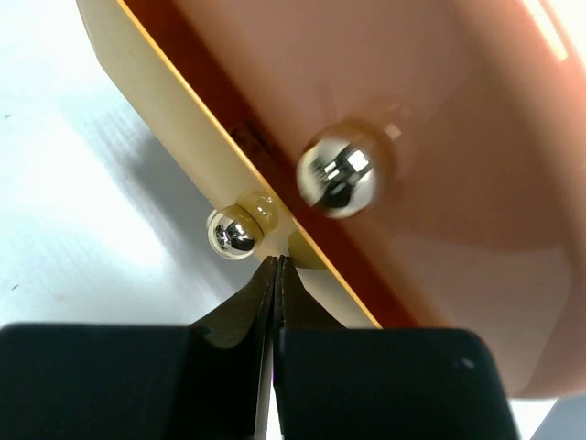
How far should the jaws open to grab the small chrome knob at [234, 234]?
2.3 cm
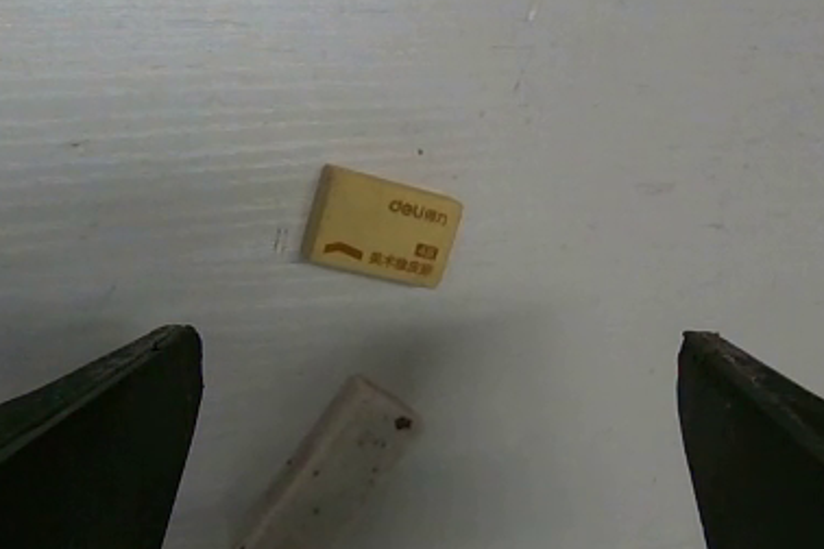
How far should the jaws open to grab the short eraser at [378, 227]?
2.2 cm
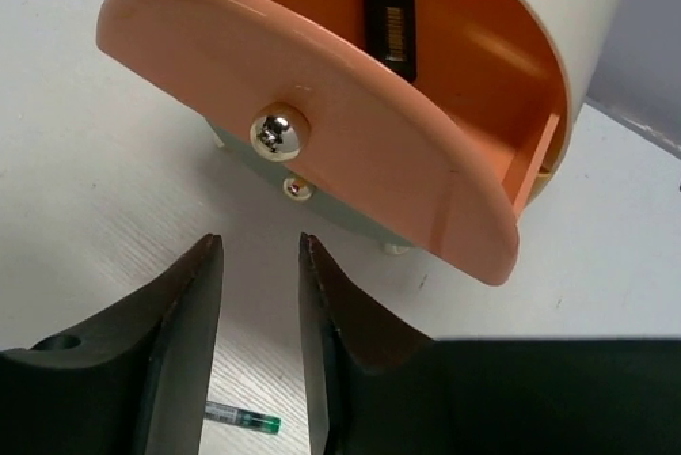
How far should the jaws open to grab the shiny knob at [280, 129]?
2.1 cm
